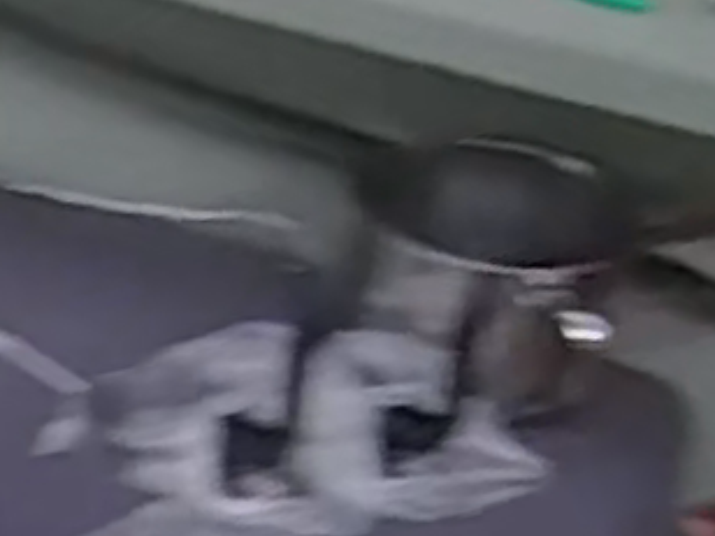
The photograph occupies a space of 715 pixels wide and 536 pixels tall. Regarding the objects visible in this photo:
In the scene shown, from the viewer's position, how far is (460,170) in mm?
824

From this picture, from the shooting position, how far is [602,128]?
2.512 feet

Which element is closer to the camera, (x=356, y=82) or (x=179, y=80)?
(x=356, y=82)

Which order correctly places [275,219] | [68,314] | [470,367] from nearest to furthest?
[470,367], [68,314], [275,219]

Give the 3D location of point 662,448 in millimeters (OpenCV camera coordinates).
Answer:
(142, 85, 781)

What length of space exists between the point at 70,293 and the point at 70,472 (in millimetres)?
151

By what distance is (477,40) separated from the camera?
0.666 meters

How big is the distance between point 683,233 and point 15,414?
1.051ft

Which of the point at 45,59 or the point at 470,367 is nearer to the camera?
the point at 470,367

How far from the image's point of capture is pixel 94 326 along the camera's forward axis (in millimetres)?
797

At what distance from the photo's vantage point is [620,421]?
749 millimetres

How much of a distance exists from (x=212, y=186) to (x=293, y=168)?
0.058 m

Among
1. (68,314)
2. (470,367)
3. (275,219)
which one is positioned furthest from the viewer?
(275,219)

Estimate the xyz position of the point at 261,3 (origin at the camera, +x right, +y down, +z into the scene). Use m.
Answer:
(-0.041, -0.112, 0.701)

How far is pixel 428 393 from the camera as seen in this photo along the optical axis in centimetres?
71.0

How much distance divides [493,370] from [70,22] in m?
0.359

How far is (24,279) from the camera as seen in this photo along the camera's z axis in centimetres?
81.9

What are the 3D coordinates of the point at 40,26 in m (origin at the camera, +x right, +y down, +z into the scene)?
(-0.182, -0.139, 0.931)

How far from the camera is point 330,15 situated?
685 mm

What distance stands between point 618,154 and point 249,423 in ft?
0.707

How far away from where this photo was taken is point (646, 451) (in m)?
0.768

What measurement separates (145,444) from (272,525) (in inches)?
2.77

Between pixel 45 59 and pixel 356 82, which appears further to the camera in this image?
pixel 45 59
